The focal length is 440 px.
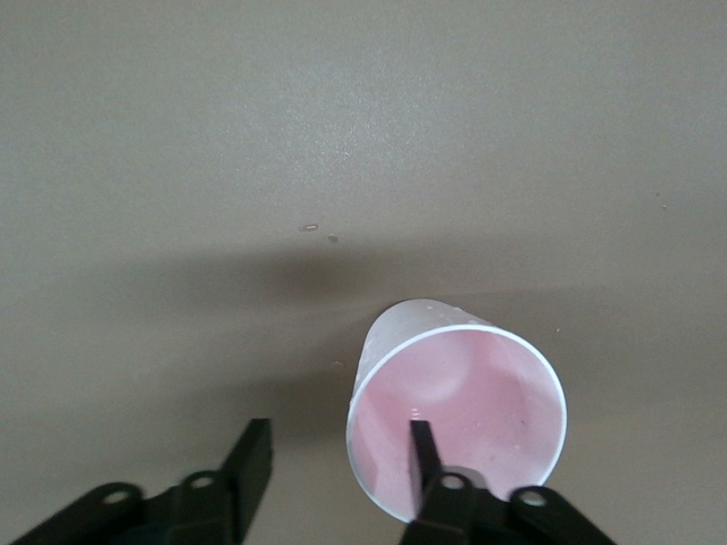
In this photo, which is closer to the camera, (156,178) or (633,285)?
(156,178)

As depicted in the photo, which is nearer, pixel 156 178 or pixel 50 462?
pixel 156 178

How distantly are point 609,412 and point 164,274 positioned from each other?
24.8cm

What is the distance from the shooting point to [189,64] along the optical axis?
19.6 centimetres

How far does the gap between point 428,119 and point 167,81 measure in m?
0.12

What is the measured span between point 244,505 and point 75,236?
154mm

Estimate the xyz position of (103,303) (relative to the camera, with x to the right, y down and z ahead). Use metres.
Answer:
(-0.128, 0.013, 0.213)

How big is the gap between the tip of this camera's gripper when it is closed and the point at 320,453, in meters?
0.08

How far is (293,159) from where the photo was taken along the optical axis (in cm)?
20.7

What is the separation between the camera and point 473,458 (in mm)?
191

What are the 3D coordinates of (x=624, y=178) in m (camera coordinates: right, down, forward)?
(0.130, -0.050, 0.220)

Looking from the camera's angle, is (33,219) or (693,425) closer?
(33,219)

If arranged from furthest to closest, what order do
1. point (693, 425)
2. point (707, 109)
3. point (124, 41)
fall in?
1. point (693, 425)
2. point (707, 109)
3. point (124, 41)

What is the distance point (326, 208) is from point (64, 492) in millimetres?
203

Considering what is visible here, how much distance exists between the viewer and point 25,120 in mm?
196

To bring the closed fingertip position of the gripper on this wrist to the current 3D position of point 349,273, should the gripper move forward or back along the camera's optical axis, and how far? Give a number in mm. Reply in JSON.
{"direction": "forward", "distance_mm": 55}

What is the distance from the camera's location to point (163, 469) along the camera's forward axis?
0.758 ft

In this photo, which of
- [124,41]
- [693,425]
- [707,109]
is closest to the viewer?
[124,41]

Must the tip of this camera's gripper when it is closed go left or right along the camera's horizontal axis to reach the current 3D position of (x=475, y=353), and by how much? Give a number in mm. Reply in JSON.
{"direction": "right", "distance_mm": 65}

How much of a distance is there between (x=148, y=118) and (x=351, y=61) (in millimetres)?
96

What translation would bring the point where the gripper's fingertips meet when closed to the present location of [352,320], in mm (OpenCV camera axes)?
(3, -40, 59)

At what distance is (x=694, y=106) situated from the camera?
0.709 feet

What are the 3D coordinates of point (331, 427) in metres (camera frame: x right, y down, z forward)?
(-0.019, 0.080, 0.234)

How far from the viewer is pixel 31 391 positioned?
8.59 inches

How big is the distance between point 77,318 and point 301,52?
0.545 feet

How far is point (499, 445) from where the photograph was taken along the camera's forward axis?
0.604 feet

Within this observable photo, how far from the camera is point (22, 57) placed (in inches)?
7.52
